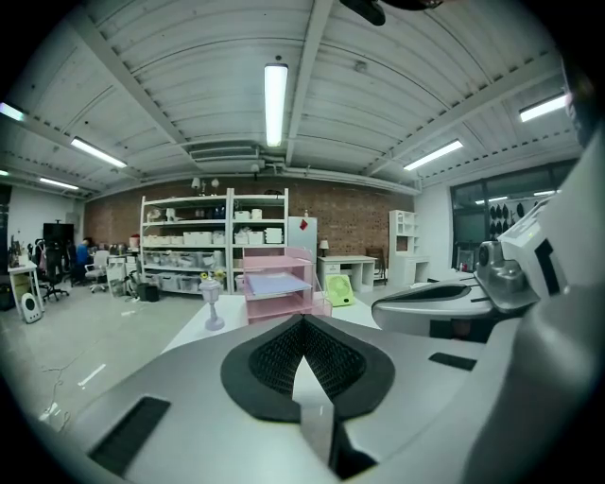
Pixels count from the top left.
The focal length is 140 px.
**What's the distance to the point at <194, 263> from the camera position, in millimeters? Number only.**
2155

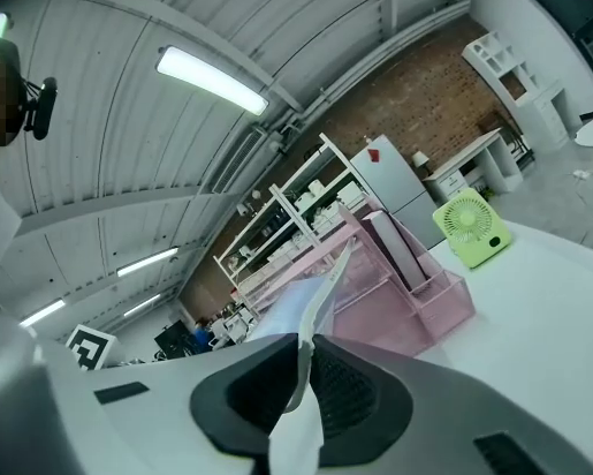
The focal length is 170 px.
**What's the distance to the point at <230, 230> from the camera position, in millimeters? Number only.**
3840

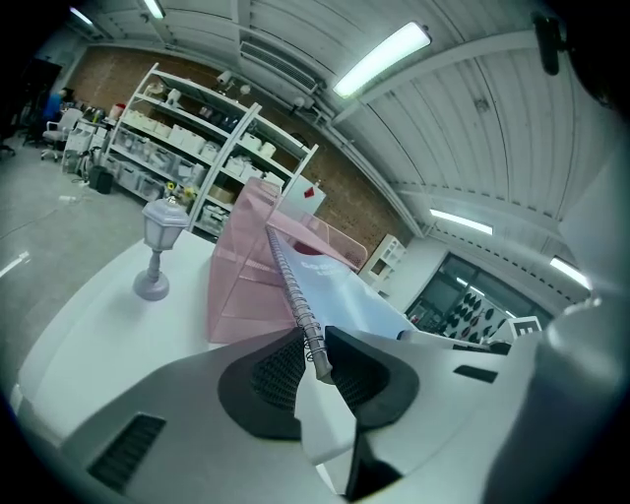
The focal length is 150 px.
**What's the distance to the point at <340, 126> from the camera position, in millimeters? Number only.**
2262

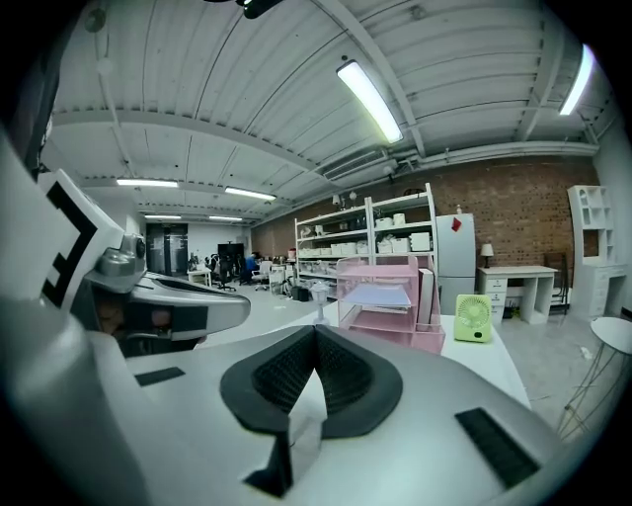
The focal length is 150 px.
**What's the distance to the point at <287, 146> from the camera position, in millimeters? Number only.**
2202

